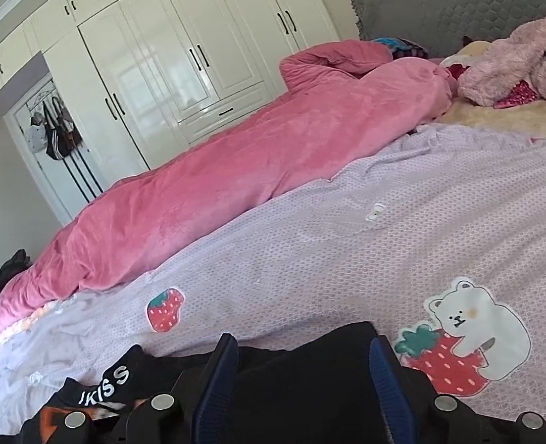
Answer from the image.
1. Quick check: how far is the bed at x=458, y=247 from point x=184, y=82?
264.2 centimetres
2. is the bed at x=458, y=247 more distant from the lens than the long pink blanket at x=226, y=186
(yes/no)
no
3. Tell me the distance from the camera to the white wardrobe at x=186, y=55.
229.9 centimetres
